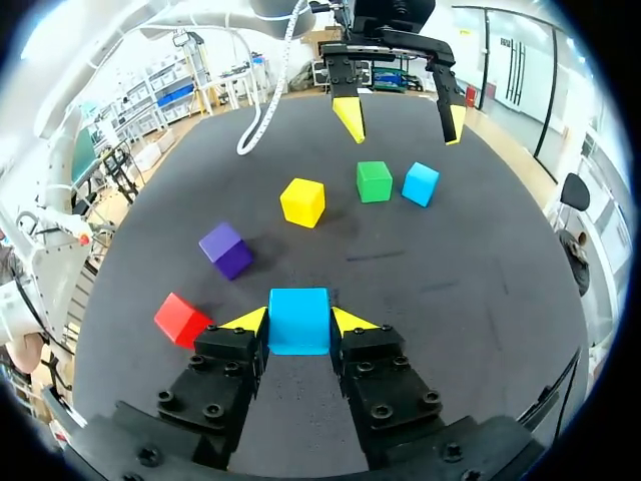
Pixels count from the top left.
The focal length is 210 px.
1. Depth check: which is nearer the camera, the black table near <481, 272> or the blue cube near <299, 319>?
the blue cube
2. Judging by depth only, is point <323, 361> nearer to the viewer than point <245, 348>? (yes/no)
no
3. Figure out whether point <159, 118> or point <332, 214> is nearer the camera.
point <332, 214>
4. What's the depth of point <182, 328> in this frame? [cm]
11.6 cm
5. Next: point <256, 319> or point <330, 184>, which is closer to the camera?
point <256, 319>
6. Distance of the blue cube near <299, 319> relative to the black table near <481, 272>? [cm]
16.9 cm
